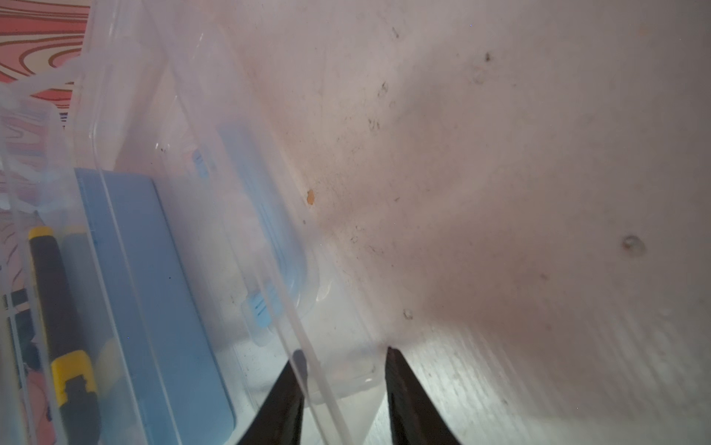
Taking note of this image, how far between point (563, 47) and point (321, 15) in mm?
105

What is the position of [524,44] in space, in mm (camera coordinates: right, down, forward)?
(63, -57, 85)

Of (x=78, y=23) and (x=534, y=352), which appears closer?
(x=534, y=352)

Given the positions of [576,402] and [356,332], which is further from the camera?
[356,332]

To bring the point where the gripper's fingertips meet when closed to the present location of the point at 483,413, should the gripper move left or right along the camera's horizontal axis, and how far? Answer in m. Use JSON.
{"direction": "right", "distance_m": 0.059}

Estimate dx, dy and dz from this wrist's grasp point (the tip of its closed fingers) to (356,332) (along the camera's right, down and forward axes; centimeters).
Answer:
(0.9, 0.5, 3.8)

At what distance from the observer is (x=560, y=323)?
3.37 inches

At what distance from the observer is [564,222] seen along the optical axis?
83 millimetres

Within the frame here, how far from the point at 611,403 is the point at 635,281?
0.038 metres

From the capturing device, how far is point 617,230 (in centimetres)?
7.6

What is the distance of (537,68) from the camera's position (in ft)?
0.274

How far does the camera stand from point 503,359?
96 millimetres

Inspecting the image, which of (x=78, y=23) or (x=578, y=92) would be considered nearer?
(x=578, y=92)

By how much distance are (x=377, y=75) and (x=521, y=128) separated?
63 mm

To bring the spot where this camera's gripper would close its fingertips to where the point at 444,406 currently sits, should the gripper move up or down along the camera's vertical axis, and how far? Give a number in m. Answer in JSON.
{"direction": "down", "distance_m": 0.026}

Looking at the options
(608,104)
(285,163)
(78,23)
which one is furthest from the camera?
(78,23)

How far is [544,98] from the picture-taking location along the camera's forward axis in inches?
3.28

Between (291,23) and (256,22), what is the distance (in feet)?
0.103

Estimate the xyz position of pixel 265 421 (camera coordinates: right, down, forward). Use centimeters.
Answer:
(-1.9, 4.7, 6.2)

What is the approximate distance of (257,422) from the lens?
63 mm

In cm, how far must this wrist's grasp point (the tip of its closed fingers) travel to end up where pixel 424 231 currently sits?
6.1

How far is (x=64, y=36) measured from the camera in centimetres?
37.8

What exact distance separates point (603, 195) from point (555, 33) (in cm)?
5.1

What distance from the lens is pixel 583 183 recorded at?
0.080 m

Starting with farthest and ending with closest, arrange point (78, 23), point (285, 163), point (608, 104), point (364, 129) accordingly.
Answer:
point (78, 23)
point (285, 163)
point (364, 129)
point (608, 104)

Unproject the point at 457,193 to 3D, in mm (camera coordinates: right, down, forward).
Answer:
(47, -11, 100)

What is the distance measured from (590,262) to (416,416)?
0.072 m
